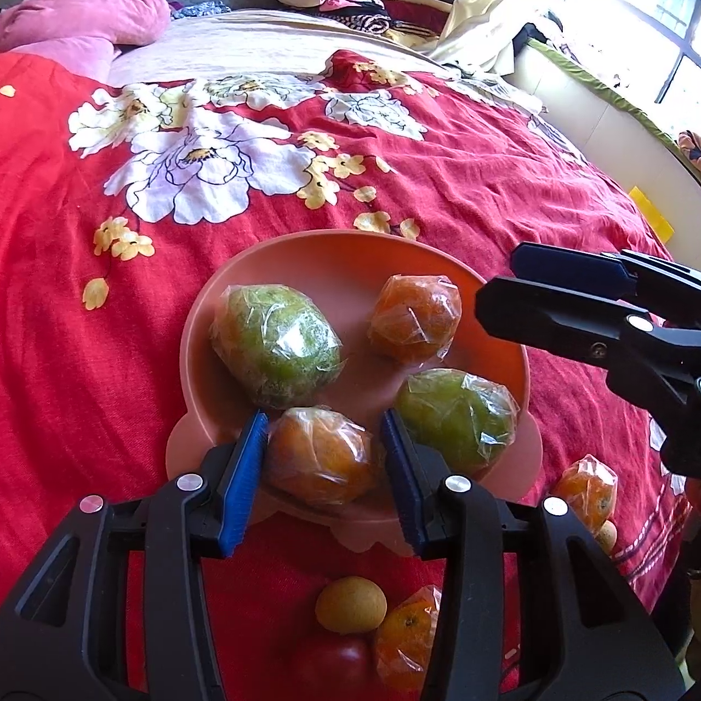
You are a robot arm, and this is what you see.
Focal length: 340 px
Would a 2 cm slot accommodate the wrapped orange widthwise? (yes/no)
no
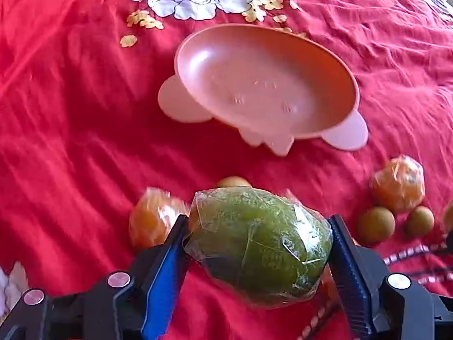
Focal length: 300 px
Would a 8 cm slot accommodate the wrapped green fruit widthwise? (yes/no)
yes
